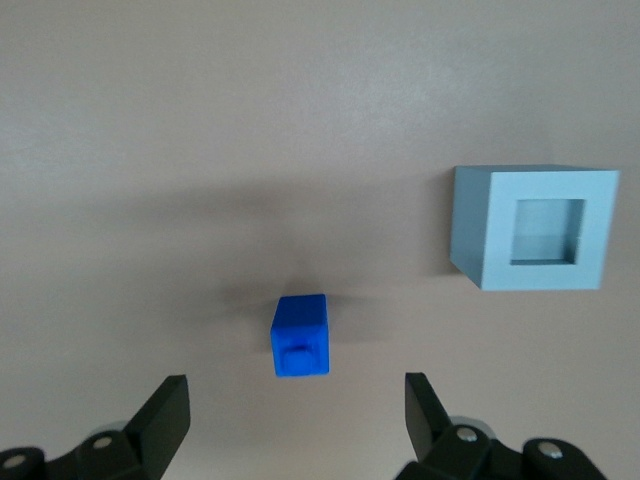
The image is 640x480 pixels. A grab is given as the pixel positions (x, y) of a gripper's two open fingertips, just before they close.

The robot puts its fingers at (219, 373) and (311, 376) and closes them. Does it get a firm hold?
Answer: No

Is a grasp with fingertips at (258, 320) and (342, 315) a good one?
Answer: Yes

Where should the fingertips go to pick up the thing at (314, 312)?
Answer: [[262, 339], [340, 337]]

